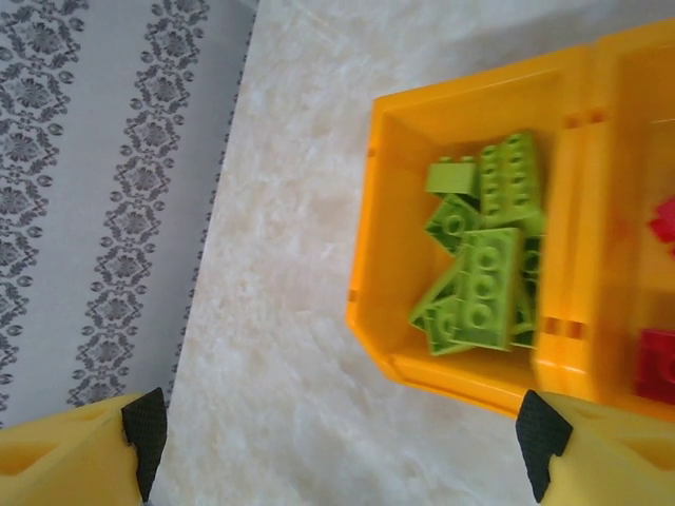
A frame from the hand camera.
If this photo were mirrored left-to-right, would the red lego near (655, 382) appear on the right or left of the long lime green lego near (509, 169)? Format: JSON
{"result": "left"}

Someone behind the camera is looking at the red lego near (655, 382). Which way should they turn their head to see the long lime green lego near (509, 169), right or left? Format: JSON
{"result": "left"}

